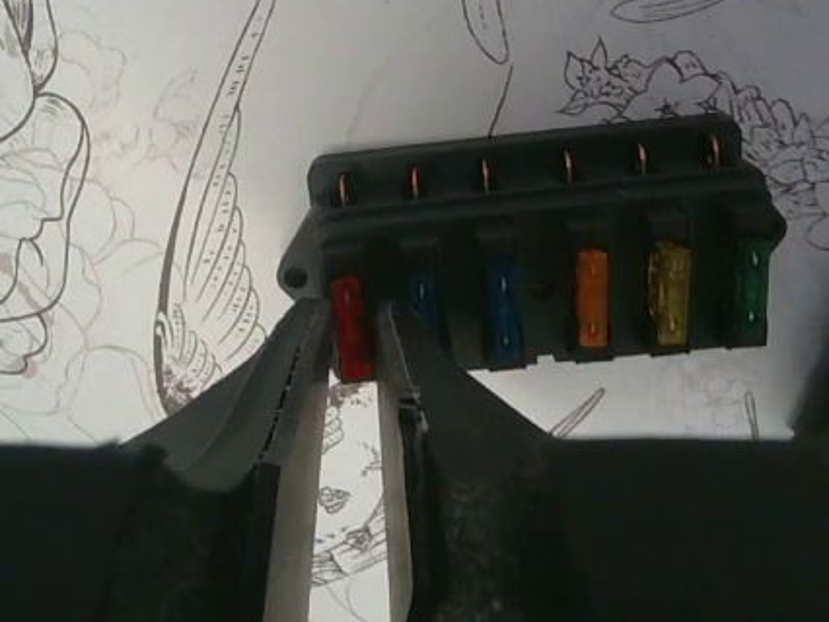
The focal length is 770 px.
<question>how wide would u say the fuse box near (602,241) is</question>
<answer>From the image, the width of the fuse box near (602,241) is estimated at 47mm.</answer>
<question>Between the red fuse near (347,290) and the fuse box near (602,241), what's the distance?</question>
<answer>Measured point to point, the red fuse near (347,290) and the fuse box near (602,241) are 50mm apart.</answer>
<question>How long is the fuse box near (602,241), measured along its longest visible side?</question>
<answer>The true length of the fuse box near (602,241), not its pixel size, is 105mm.</answer>
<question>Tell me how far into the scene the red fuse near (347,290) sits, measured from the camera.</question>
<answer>The depth of the red fuse near (347,290) is 152mm.</answer>
